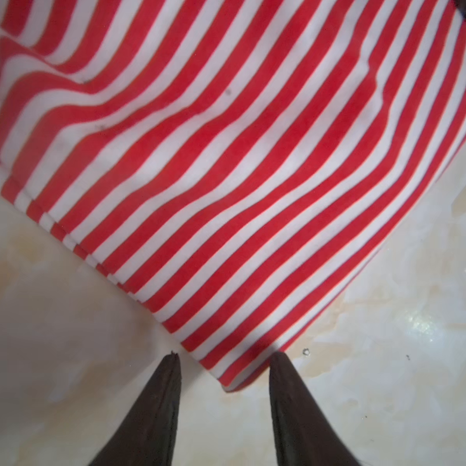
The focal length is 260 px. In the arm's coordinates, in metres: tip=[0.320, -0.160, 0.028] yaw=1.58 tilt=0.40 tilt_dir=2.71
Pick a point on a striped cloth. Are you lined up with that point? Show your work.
Striped cloth: at (222, 144)
Going straight down, the gripper lands at: (215, 357)
Error right in the image ≈ 0.002 m
Error up in the image ≈ 0.076 m
Image right, in the arm's axes = (cos(yaw), sin(yaw)) = (cos(1.58), sin(1.58)) = (-0.009, 1.000)
Image up, in the arm's axes = (-sin(yaw), cos(yaw)) = (-1.000, -0.009)
Move = error right × image right + error up × image up = 0.002 × (-0.009, 1.000) + 0.076 × (-1.000, -0.009) = (-0.076, 0.001) m
Target = tip + move = (0.320, -0.160) + (-0.076, 0.001) = (0.244, -0.159) m
Distance to move = √((-0.076)² + 0.001²) = 0.076 m
Lined up (within 0.02 m)? 0.076 ≥ 0.02, so no
